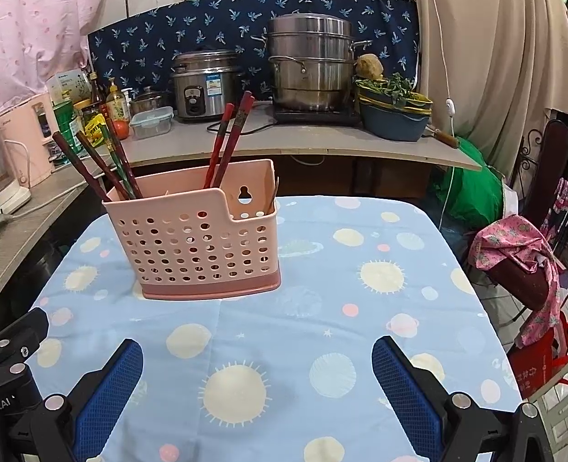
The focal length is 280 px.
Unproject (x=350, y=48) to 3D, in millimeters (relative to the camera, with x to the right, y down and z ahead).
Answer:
(220, -578, 749)

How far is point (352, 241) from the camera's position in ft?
1.404

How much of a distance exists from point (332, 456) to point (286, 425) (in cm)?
5.3

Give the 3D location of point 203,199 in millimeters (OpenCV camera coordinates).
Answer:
(-76, -31, 263)

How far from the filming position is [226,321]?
12.14 inches

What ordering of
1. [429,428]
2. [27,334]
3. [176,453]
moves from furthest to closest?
[176,453] > [27,334] > [429,428]

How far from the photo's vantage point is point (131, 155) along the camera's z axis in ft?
2.321

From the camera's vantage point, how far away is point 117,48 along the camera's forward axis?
926 millimetres

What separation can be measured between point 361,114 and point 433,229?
20.22 inches

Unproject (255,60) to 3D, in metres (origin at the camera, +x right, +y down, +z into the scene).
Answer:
(-0.102, -0.731, 1.056)

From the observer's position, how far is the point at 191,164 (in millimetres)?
716

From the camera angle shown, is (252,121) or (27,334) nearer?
(27,334)

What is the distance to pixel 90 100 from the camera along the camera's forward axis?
904 millimetres

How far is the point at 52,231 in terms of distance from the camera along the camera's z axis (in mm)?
552

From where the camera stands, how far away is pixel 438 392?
0.227 ft

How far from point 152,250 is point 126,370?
9.05 inches

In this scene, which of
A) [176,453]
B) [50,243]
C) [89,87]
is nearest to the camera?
[176,453]

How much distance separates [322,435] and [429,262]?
293 mm

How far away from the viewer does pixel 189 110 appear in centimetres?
87.9

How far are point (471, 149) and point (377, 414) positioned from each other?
1.140m

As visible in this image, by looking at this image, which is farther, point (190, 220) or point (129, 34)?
point (129, 34)

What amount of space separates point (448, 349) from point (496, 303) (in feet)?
4.644

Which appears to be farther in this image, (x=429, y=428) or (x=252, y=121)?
(x=252, y=121)
